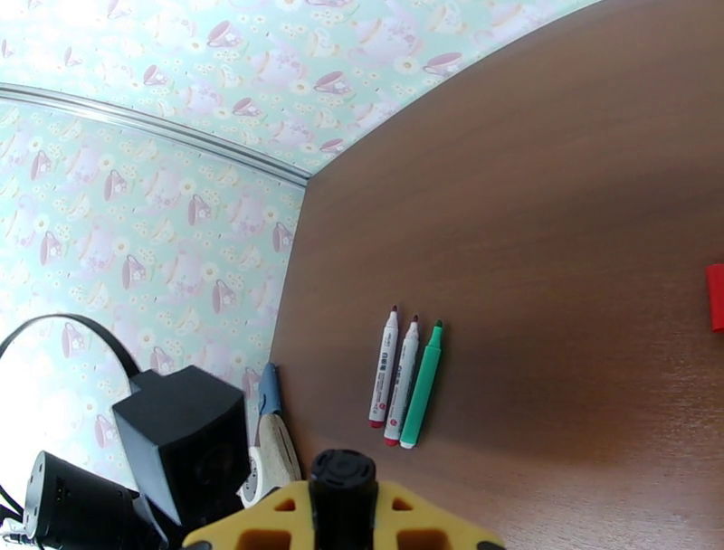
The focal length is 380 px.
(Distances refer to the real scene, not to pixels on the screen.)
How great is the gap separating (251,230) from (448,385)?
593 mm

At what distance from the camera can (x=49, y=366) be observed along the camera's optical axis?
537 millimetres

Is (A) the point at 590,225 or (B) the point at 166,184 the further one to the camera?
(B) the point at 166,184

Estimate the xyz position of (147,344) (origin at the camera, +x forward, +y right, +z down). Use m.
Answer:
(0.659, -0.398, 0.083)

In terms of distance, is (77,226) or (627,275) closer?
(627,275)

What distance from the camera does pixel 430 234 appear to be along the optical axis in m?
0.406

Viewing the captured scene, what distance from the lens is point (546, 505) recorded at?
21.2 centimetres

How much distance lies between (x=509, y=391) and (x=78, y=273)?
0.734m

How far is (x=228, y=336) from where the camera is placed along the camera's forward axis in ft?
2.456

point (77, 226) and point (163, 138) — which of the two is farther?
point (163, 138)

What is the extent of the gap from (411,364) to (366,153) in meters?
0.384

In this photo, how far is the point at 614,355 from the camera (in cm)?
20.5

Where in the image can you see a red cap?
(716,297)

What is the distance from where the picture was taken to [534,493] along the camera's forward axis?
0.734 feet

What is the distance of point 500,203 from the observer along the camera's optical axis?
12.90 inches

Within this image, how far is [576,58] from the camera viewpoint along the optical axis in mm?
261

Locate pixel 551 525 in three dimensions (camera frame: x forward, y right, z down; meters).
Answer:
(0.201, 0.138, 0.156)

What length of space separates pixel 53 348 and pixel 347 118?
704 mm
